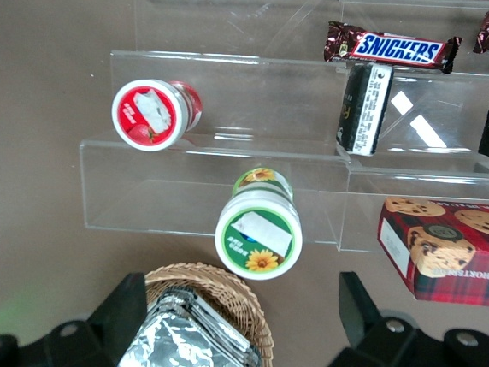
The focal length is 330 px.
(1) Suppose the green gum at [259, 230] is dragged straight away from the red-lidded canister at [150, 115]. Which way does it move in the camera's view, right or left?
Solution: right
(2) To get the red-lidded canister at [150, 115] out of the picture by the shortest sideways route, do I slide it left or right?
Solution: left
